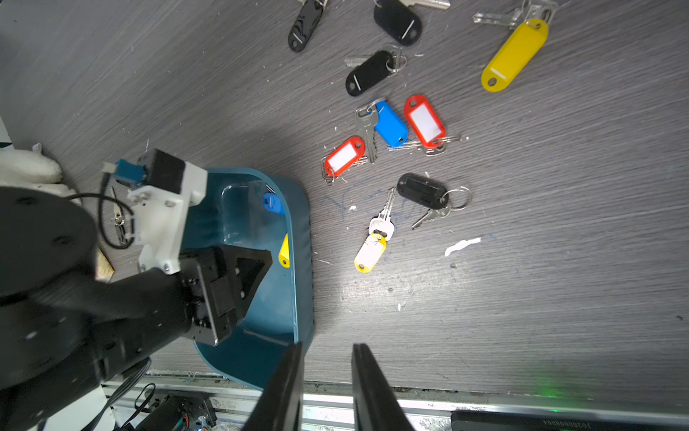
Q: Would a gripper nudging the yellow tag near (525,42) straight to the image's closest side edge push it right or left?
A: right
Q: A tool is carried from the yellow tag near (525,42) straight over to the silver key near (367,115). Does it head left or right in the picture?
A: left
